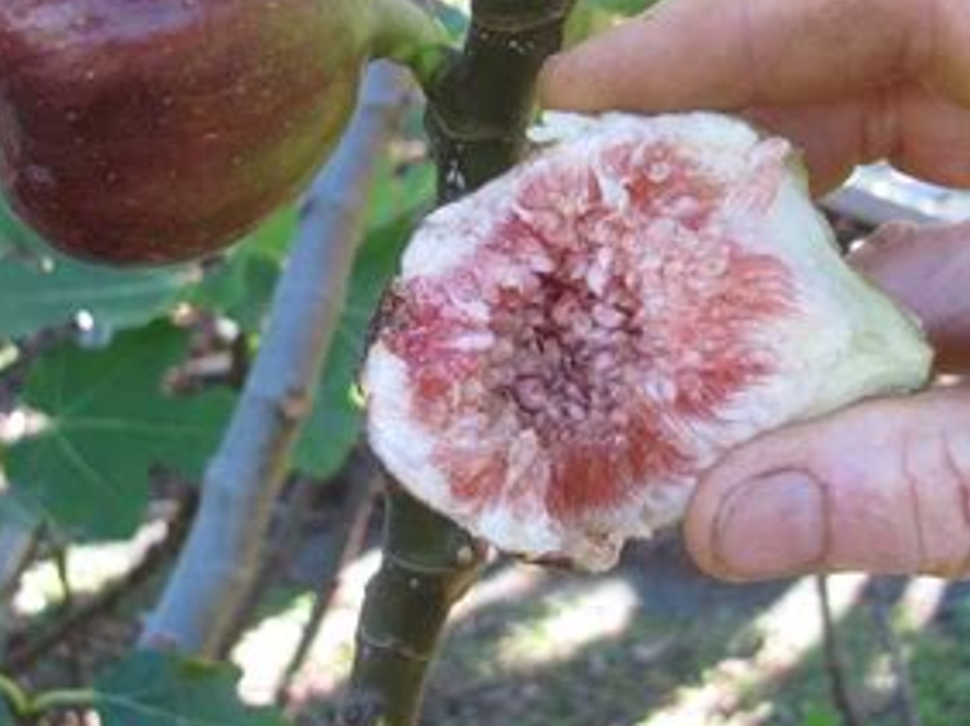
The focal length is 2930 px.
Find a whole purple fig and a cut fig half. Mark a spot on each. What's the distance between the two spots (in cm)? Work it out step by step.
Whole purple fig: at (163, 53), depth ≈ 33.4 cm
Cut fig half: at (617, 335), depth ≈ 38.6 cm
Offset in the image plane ≈ 6.6 cm
Depth offset = 38.6 − 33.4 = 5.2 cm
Straight-line distance = √(offset in the image plane² + depth offset²) = √(6.6² + 5.2²) = 8.4 cm
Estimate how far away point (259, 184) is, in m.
0.344
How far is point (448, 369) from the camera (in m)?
0.373
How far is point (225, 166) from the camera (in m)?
0.340
